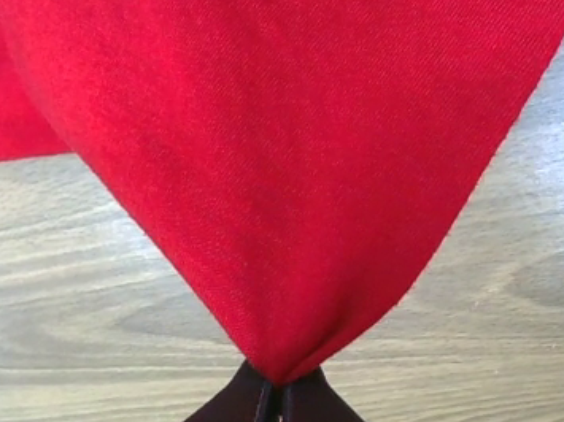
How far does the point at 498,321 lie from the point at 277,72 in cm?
12.0

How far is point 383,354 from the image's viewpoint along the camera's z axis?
0.238 metres

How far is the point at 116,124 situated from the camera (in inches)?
6.87

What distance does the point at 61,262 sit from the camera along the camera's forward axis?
0.847ft

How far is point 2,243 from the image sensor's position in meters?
0.262

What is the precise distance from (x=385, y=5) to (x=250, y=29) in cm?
3.6

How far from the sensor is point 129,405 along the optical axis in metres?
0.284

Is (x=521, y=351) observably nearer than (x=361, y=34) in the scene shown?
No

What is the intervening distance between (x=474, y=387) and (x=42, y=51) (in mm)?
188

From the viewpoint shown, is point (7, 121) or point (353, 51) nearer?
point (353, 51)

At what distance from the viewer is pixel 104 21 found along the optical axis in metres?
0.175

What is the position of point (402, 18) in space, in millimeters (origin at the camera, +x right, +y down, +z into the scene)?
(32, -50, 167)

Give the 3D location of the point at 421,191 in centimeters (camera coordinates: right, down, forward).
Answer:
(3.6, -0.5, 15.8)

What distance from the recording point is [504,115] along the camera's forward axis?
0.168m

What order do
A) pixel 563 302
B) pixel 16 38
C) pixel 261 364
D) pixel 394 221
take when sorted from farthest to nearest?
pixel 563 302 → pixel 16 38 → pixel 394 221 → pixel 261 364

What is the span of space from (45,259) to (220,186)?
0.125 m

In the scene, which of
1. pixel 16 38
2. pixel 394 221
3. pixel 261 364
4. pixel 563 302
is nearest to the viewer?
pixel 261 364

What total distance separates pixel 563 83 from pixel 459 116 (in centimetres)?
4.1

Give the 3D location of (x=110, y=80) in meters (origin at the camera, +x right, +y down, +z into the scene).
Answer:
(-0.047, -0.035, 0.175)

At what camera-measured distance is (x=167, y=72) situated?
0.574 ft

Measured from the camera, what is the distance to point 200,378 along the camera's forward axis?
26.7cm

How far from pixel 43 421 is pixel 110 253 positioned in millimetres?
114
